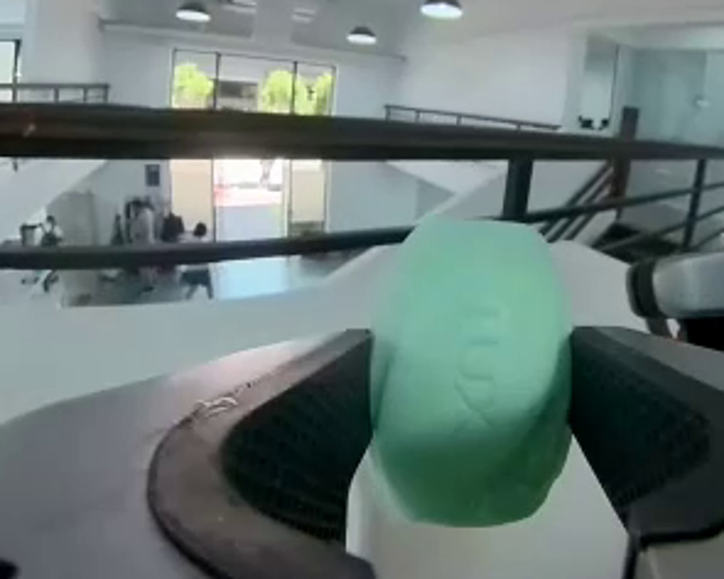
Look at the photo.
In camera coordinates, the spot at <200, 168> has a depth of 8.47 m.
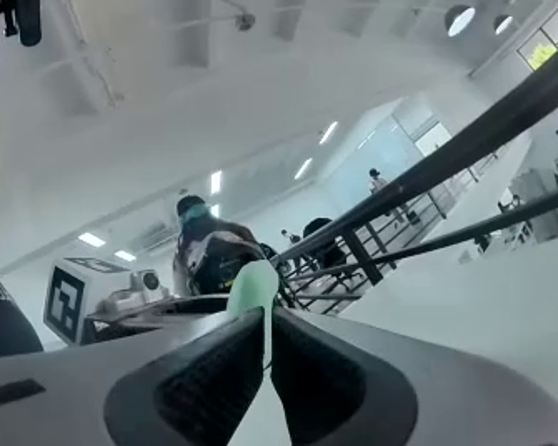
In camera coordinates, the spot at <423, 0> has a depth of 4.09 m.
